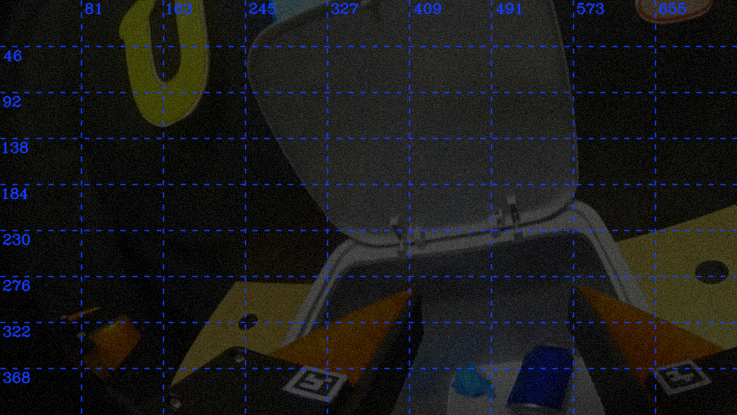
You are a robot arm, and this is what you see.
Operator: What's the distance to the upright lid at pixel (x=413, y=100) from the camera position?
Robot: 7.1 inches
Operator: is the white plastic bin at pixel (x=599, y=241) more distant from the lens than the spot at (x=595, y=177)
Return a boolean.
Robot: false
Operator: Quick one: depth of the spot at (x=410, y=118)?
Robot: 7.5 inches
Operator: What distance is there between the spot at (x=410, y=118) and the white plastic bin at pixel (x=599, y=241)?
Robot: 5.5 inches
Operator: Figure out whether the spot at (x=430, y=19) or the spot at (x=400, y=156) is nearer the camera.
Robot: the spot at (x=430, y=19)
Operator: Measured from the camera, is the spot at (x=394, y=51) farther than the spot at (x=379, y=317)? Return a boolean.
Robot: true
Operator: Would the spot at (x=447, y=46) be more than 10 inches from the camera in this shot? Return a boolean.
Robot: false
